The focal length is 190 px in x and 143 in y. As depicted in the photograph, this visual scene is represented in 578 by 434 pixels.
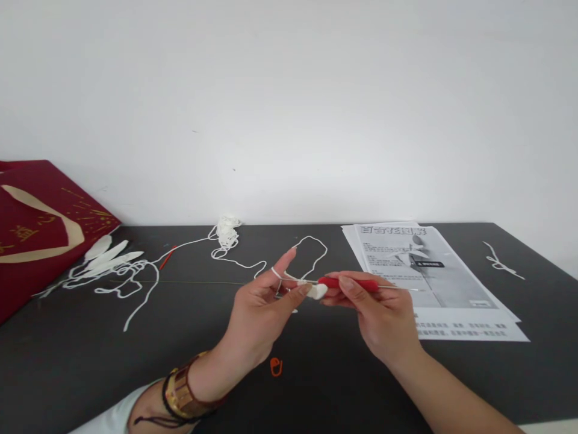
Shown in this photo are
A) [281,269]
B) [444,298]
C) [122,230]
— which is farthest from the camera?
[122,230]

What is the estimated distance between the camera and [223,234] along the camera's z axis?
434 mm

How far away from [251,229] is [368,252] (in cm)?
28.5

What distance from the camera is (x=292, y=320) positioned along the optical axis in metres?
0.339

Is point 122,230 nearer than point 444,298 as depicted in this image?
No

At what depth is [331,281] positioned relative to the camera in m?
0.209

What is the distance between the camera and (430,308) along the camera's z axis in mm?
291

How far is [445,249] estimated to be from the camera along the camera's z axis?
39.6 cm

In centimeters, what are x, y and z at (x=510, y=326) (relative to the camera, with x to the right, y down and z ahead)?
(35.4, 23.1, 26.1)

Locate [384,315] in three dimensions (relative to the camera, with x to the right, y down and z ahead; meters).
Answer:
(0.090, 0.123, 0.167)

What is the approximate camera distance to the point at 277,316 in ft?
0.584

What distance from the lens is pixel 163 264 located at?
0.397 meters

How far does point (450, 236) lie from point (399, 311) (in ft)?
1.324

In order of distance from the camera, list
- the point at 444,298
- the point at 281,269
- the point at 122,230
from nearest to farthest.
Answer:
the point at 281,269 → the point at 444,298 → the point at 122,230

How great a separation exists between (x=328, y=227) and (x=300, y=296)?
28.2 centimetres

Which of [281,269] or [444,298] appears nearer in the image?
[281,269]

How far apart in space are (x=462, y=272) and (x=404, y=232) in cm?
15.1

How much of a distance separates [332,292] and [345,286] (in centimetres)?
2.2

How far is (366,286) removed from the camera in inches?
7.65

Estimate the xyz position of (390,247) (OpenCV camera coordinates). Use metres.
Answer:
(0.234, 0.092, 0.403)

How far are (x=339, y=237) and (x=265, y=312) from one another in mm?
297

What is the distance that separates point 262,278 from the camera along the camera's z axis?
8.35 inches
